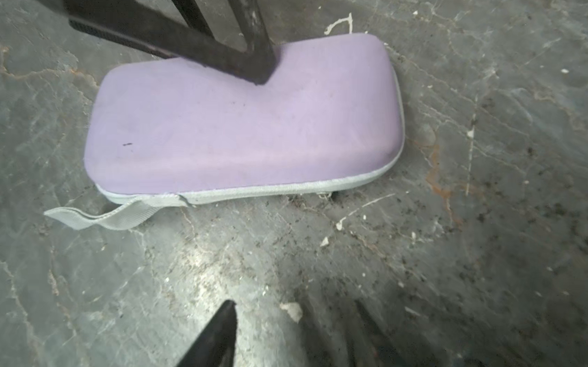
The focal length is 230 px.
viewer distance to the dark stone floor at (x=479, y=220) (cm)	13
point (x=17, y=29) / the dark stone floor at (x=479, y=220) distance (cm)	42
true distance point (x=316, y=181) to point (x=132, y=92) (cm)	11
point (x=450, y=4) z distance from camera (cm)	16
